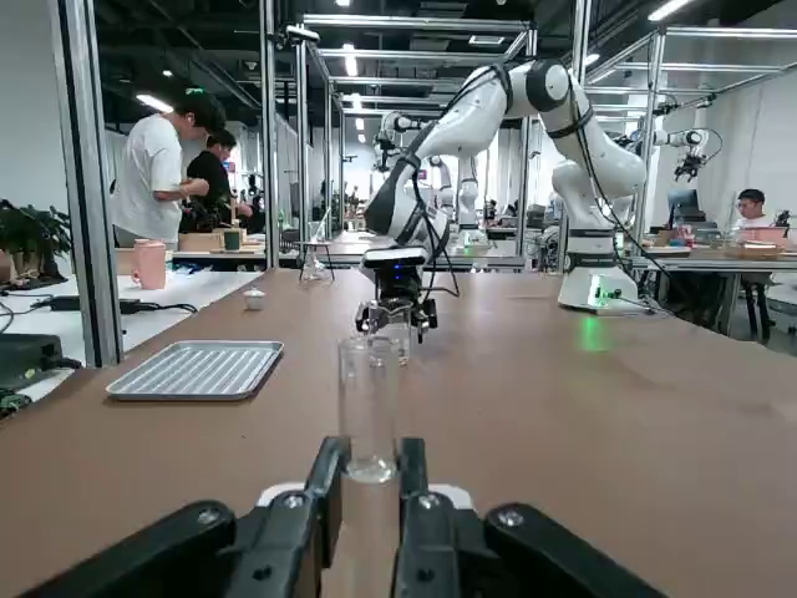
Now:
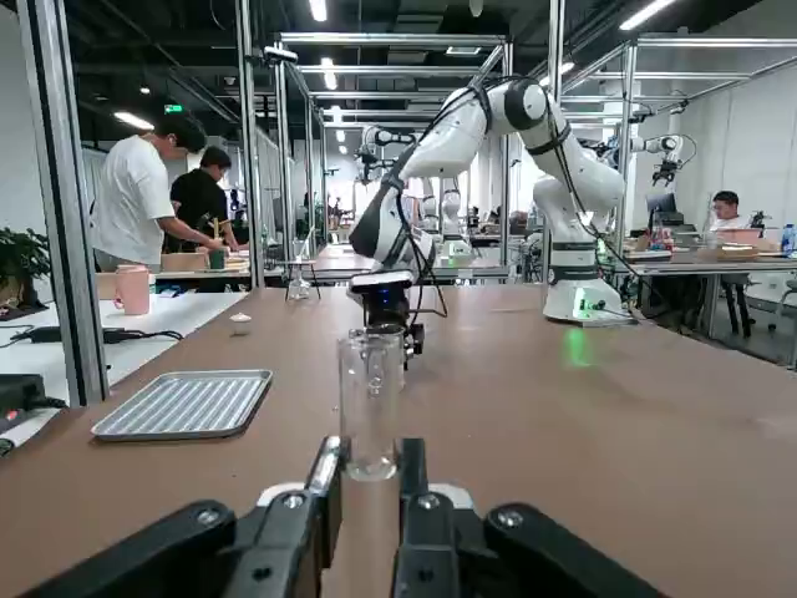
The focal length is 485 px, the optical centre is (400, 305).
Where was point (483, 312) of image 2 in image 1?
[497, 297]
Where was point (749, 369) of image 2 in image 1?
[767, 359]
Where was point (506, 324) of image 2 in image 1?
[519, 309]
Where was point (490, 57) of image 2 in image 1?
[513, 45]
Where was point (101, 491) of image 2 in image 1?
[113, 444]
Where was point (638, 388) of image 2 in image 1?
[651, 372]
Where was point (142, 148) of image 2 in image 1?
[160, 126]
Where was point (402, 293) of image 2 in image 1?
[415, 270]
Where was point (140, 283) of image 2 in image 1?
[156, 258]
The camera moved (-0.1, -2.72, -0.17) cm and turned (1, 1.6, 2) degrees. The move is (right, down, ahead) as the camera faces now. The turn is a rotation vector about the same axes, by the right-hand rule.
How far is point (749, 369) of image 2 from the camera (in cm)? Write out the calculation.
In image 1: (767, 359)
Lens distortion: small
Corrected for the turn = (767, 359) rotated by (-1, -1.6, -2) degrees = (749, 354)
Shift in y = 354 − 369 = -15 px
Pixels from centre = 354 − 305 = 49 px
Depth = (focal length × move down − pixels from centre × move ahead) / shift = (485 × (-2.72) − 49 × (-0.17)) / (-15) = (-1319.2 − (-8.33)) / (-15) = -1310.87 / (-15) = 87.4 cm
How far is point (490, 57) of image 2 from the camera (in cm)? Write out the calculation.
In image 1: (513, 45)
Lens distortion: small
Corrected for the turn = (513, 45) rotated by (-1, -1.6, -2) degrees = (489, 54)
Shift in y = 54 − 57 = -3 px, too small to triangulate
Depth ≈ 268.9 cm
